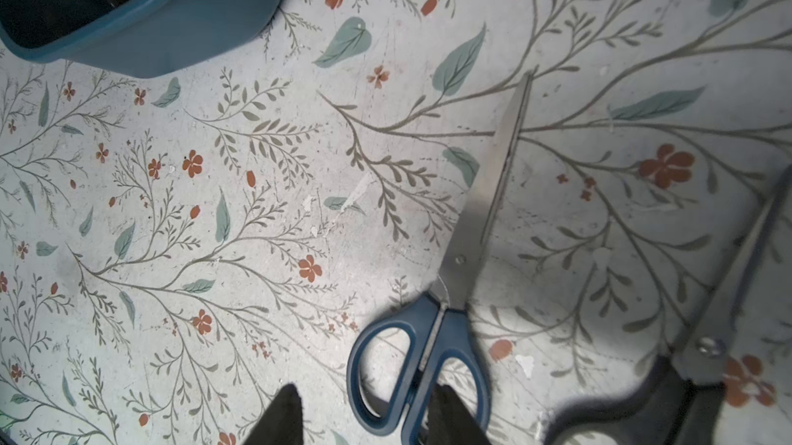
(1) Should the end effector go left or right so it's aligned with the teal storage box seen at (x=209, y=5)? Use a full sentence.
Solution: With the gripper as reference, the teal storage box seen at (x=209, y=5) sits to the left.
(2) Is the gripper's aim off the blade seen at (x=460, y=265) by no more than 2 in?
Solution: Yes.
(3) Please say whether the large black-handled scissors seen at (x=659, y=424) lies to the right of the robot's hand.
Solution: Yes.
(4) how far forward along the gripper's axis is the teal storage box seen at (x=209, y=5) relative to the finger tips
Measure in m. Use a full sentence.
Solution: In the gripper's forward direction, the gap from the tips to the teal storage box seen at (x=209, y=5) measures 0.115 m.
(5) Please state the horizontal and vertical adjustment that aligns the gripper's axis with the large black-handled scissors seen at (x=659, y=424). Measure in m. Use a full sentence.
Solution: To line the gripper up with the large black-handled scissors seen at (x=659, y=424) in its own frame, it should move 0.106 m to the right and 0.031 m down.
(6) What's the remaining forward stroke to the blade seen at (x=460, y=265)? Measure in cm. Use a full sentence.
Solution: Projected onto the approach axis, the distance from the fingertips to the blade seen at (x=460, y=265) comes to 6.1 cm.
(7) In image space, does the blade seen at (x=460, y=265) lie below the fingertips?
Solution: No.
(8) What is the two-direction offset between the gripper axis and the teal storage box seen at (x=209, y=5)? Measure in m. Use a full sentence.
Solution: Aligning the claw with the teal storage box seen at (x=209, y=5) in the tool frame takes 0.076 m to the left and 0.101 m up.
